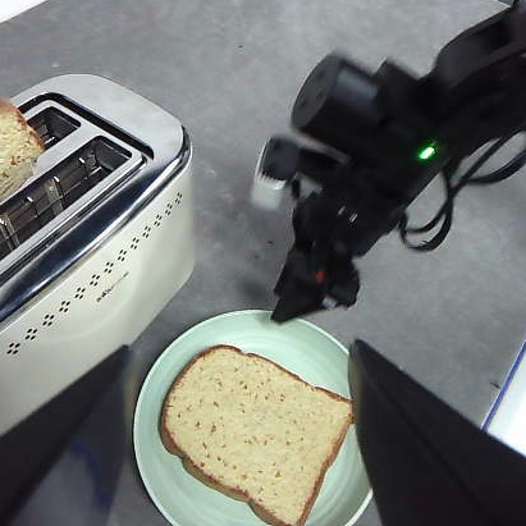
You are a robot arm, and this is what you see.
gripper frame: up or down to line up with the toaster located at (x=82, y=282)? Move the gripper down.
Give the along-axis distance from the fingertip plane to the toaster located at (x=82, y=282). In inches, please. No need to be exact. The toaster located at (x=82, y=282) is 10 in ahead.
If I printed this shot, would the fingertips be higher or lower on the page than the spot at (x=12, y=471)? The fingertips are higher in the shot.
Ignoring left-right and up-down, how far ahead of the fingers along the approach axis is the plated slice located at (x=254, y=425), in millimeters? 284 mm or so.
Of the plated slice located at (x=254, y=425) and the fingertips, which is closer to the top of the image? The fingertips are nearer the top of the image than the plated slice located at (x=254, y=425).
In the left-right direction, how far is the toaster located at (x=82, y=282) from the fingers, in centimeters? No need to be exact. 11 cm left, approximately.
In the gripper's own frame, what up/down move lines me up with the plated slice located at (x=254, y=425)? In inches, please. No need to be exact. It's 10 in down in the gripper's frame.
